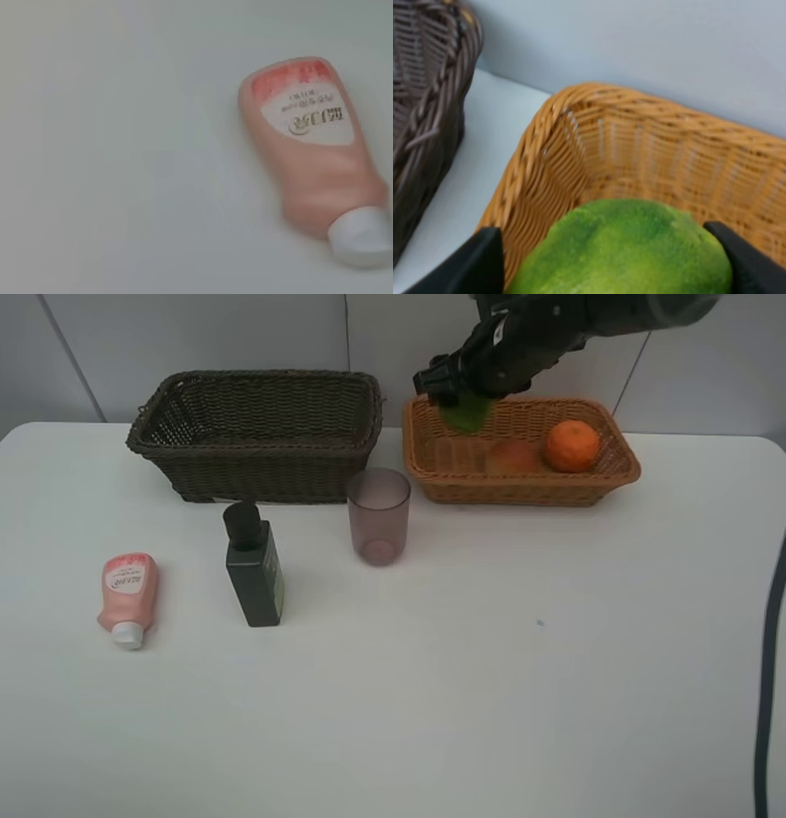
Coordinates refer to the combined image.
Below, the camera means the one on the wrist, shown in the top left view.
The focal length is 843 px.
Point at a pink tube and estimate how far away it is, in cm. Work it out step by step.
Position in the image: (314, 155)
Opposite edges: (277, 188), (368, 149)
Size in pixels = sqrt((368 - 277)**2 + (188 - 149)**2) = 99 px
Actual size ~ 4.8 cm
Depth = focal length * actual size / size in pixels = 843 * 4.8 / 99 = 40.9 cm
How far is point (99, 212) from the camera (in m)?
0.412
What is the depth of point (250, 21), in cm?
48.9
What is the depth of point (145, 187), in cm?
42.1
